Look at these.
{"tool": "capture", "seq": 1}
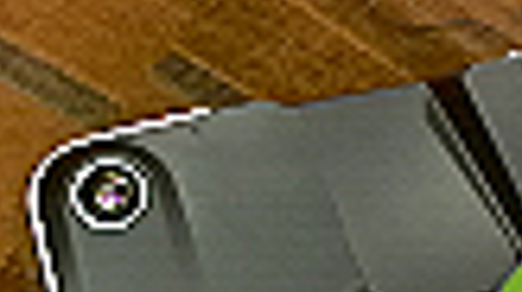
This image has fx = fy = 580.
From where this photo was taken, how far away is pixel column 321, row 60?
88.4 centimeters
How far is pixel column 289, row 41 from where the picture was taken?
88.2 centimeters
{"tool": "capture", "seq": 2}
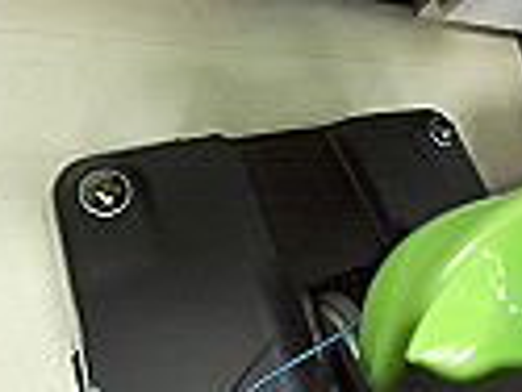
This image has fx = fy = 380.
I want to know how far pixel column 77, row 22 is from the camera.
79.1 centimeters
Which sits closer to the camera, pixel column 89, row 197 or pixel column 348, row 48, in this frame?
pixel column 89, row 197
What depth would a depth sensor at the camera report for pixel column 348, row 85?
97.6 centimeters
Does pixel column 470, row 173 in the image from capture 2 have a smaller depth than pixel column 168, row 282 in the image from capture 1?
nope
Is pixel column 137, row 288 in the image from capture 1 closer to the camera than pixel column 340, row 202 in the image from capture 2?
yep
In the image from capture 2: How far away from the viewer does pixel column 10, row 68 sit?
73.1 centimeters
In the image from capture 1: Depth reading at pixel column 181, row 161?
48.3 centimeters
